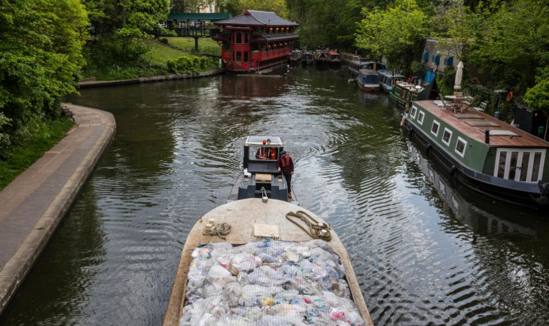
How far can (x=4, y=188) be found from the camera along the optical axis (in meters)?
16.7

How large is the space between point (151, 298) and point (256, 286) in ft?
14.7

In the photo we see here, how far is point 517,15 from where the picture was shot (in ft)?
86.4

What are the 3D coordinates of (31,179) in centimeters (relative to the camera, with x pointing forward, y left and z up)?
(1788, 942, -63)

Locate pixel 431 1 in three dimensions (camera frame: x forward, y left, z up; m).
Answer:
(57.88, -19.68, 20.24)

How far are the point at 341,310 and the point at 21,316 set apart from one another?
8020 millimetres

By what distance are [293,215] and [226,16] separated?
70262mm

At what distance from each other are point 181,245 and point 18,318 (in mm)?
5063

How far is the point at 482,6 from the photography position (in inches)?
1331

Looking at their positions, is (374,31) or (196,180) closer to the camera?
(196,180)

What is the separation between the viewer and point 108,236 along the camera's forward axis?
50.6 feet

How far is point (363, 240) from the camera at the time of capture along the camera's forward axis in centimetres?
1555

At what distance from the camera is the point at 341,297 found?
8.78 metres

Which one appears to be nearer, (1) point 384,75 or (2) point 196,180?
(2) point 196,180

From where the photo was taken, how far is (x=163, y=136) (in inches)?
1111

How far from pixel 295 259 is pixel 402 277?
16.2ft

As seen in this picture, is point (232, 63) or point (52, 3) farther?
point (232, 63)

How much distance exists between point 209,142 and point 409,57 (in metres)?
30.8

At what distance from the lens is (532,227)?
16.9 m

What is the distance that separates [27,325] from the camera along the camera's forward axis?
1093 centimetres

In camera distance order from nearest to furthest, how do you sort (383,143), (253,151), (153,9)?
(253,151)
(383,143)
(153,9)

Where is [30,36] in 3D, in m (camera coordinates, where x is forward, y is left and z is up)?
(18.55, 9.80, 5.07)

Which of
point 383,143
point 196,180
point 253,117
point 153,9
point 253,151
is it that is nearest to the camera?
point 253,151
